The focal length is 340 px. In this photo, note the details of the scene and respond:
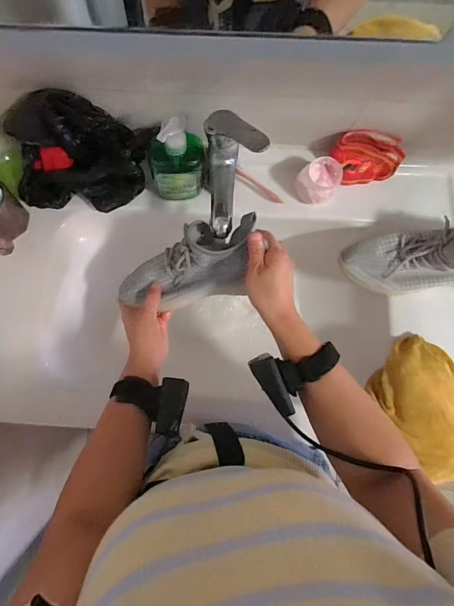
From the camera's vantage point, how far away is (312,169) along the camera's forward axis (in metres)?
0.565

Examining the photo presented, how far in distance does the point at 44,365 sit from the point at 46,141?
356 mm

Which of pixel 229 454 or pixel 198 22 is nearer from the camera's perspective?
pixel 229 454

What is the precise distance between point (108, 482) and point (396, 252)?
509 millimetres

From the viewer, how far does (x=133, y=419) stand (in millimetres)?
428

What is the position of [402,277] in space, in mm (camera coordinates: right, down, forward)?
(264, -44, 565)

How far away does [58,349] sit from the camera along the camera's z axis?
555 millimetres

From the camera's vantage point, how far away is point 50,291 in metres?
0.551

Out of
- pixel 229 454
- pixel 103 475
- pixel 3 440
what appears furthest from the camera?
pixel 3 440

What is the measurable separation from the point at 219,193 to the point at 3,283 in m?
0.386

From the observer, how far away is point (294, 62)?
0.472m

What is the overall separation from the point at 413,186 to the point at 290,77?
27.7 cm

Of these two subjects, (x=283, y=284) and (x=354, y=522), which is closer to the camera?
(x=354, y=522)

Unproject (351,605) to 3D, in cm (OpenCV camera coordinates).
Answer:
(6.5, 16.3, 21.0)

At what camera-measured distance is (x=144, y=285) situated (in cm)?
50.1

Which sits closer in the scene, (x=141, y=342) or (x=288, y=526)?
(x=288, y=526)

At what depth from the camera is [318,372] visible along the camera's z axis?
1.358 ft

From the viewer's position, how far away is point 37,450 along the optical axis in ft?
2.456

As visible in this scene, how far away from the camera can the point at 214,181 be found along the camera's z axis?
1.508ft

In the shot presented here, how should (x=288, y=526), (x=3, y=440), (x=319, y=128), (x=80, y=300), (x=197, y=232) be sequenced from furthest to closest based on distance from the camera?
(x=3, y=440) > (x=80, y=300) > (x=319, y=128) > (x=197, y=232) > (x=288, y=526)

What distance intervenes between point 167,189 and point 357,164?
309mm

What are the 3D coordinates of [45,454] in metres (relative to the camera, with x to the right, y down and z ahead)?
(-0.425, 0.348, 0.770)

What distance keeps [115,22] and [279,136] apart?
0.795 meters
